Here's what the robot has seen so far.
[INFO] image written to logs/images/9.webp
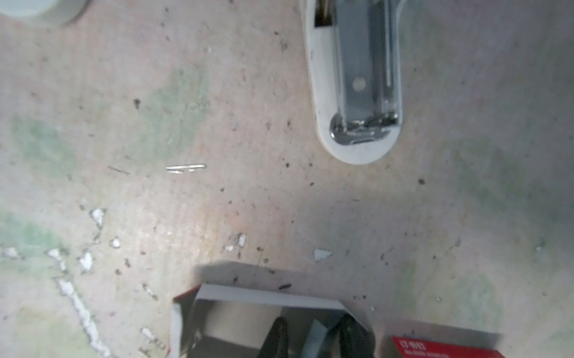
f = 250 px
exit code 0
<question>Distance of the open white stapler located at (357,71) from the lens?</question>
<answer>6.7 cm</answer>
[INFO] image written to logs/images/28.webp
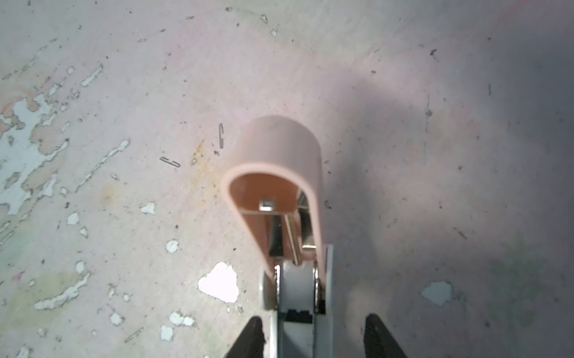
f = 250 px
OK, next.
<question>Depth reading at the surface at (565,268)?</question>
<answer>8.8 cm</answer>
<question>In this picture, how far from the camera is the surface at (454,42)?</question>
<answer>10.7 cm</answer>
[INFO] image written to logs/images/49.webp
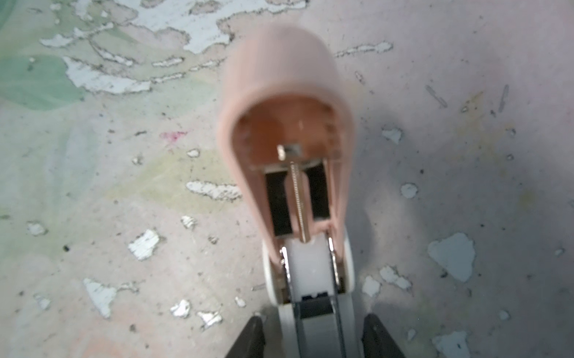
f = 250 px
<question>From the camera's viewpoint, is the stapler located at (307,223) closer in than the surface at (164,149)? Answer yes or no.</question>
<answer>yes</answer>
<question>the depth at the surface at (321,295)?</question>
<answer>8.1 cm</answer>
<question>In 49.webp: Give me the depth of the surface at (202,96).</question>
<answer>10.8 cm</answer>
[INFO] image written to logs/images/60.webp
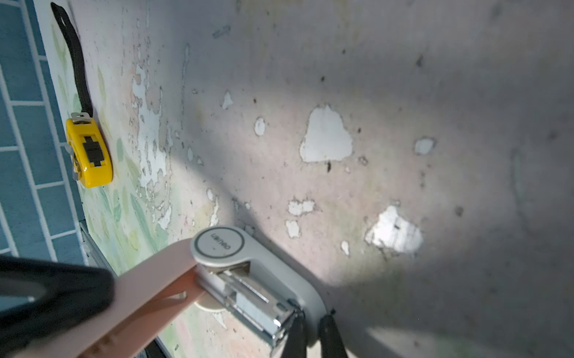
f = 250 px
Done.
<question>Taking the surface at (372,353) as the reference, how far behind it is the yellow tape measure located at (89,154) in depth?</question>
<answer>16.6 cm</answer>
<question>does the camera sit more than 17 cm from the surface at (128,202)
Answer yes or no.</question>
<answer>yes</answer>
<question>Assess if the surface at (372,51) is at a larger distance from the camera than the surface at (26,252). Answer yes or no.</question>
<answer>no</answer>
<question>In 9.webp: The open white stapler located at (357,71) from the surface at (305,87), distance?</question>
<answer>2.0 cm</answer>
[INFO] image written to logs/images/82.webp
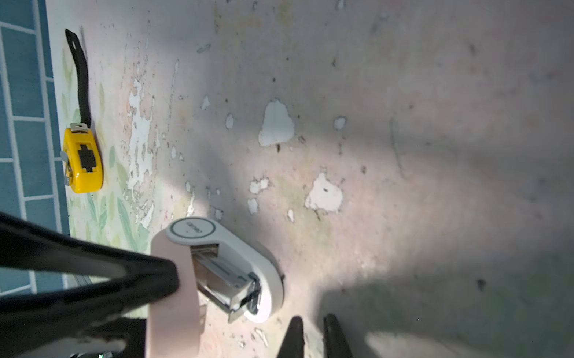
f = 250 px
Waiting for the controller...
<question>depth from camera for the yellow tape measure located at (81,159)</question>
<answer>27.0 cm</answer>
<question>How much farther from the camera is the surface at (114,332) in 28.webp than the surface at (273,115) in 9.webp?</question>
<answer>5.4 cm</answer>
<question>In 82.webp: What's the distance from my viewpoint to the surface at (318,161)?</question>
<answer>9.2 cm</answer>
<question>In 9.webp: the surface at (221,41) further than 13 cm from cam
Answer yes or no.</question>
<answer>no</answer>
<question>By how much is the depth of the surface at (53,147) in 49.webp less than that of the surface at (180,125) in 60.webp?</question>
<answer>4.1 cm</answer>
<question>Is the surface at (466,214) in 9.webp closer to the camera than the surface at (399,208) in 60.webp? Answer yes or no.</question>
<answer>no</answer>
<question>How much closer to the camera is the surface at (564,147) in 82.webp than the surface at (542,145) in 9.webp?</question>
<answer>3.8 cm</answer>
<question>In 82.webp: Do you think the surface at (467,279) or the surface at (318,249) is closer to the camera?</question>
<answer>the surface at (467,279)</answer>
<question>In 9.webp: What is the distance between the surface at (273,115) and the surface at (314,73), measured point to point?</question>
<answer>1.9 cm</answer>
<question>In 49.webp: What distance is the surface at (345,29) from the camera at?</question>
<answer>10.8 cm</answer>
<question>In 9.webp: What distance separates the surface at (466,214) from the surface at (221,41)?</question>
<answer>10.4 cm</answer>
